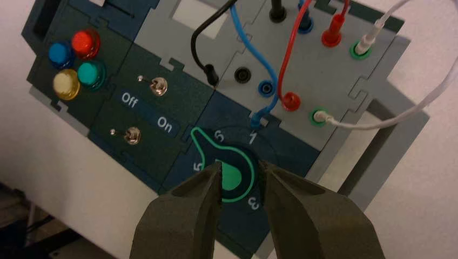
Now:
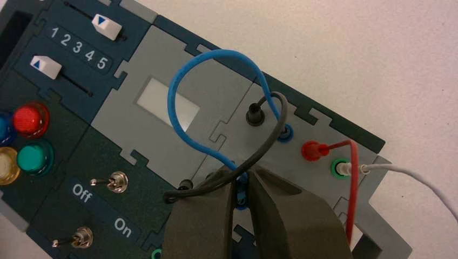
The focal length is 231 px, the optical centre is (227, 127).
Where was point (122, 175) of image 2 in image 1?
[163, 80]
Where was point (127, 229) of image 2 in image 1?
[168, 125]
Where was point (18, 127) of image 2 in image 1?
[75, 49]
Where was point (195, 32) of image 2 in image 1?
out of view
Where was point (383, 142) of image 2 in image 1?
[402, 21]
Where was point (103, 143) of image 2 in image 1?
[145, 56]
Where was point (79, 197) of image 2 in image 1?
[127, 103]
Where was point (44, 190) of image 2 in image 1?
[99, 101]
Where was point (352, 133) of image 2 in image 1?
[371, 17]
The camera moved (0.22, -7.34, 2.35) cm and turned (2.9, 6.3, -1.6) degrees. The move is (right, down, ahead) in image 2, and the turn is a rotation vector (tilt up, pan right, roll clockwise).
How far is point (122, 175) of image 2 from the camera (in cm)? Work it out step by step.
Match in image 1: (163, 80)
Lens distortion: small
Corrected for the turn = (163, 80) rotated by (-2.9, -6.3, 1.6) degrees = (137, 88)
Disparity in y = 88 - 175 = -87 px
Pixels from centre = 88 - 127 = -39 px
Depth = (focal length * move down - pixels from centre * move ahead) / disparity = (231 * (-7.34) - (-39) * 2.35) / (-87) = (-1695.54 - (-91.65)) / (-87) = -1603.89 / (-87) = 18.4 cm
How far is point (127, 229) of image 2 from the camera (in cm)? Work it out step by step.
Match in image 1: (168, 125)
Lens distortion: small
Corrected for the turn = (168, 125) rotated by (-2.9, -6.3, 1.6) degrees = (140, 135)
Disparity in y = 135 - 229 = -94 px
Pixels from centre = 135 - 127 = 8 px
Depth = (focal length * move down - pixels from centre * move ahead) / disparity = (231 * (-7.34) - 8 * 2.35) / (-94) = (-1695.54 - 18.8) / (-94) = -1714.34 / (-94) = 18.2 cm
